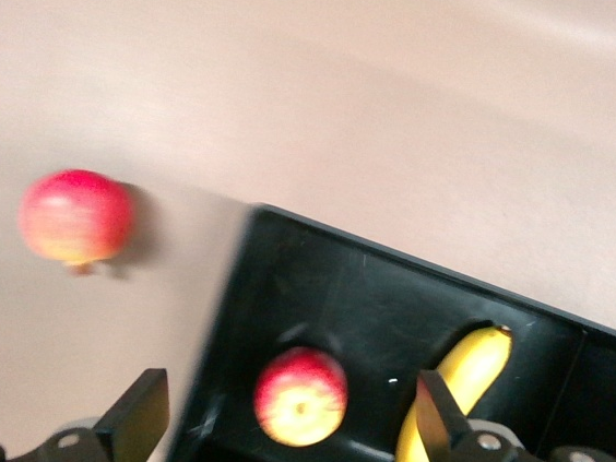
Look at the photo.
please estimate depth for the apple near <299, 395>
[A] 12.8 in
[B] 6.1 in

[A]

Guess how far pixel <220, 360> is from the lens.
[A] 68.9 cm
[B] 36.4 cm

[B]

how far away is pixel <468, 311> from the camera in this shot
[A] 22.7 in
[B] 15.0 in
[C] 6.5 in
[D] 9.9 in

[B]

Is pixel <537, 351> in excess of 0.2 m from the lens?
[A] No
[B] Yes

[B]

